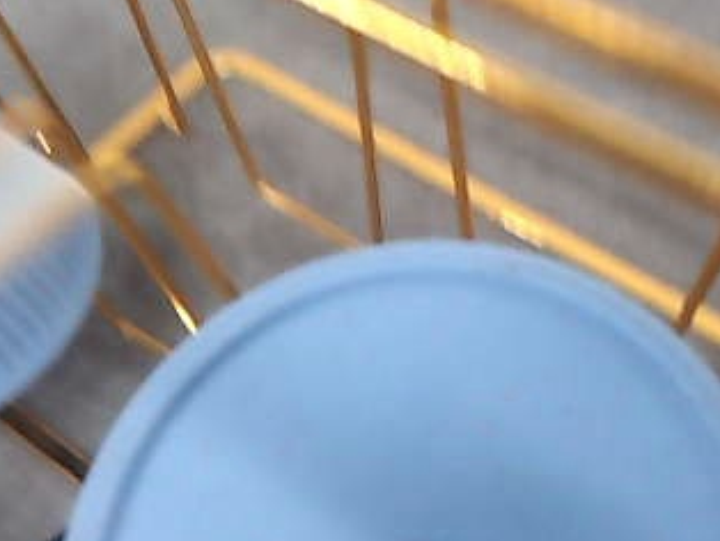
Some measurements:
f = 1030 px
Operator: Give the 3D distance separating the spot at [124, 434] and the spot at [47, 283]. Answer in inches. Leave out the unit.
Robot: 5.9
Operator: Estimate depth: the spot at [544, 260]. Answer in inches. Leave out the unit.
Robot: 3.5
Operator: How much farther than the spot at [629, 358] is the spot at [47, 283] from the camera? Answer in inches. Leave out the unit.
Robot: 5.6
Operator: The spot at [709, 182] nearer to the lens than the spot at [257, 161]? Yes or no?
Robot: Yes.
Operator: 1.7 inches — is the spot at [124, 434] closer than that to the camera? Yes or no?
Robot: No.
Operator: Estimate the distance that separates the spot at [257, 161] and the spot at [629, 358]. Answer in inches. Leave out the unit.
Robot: 9.4
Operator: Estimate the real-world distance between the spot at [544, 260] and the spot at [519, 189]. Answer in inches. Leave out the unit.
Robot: 8.2
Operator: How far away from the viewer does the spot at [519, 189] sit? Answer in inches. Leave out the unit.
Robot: 11.6
